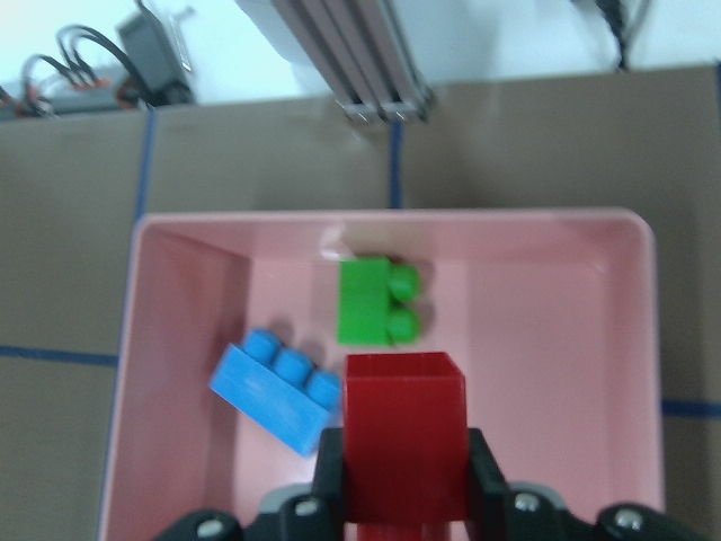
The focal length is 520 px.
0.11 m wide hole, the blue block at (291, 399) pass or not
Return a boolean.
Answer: True
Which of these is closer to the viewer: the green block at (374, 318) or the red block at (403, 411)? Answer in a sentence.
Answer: Checking the green block at (374, 318) against the red block at (403, 411), the one with less depth is the red block.
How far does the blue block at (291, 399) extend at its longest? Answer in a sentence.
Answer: The physical length of the blue block at (291, 399) comes to roughly 0.099 m.
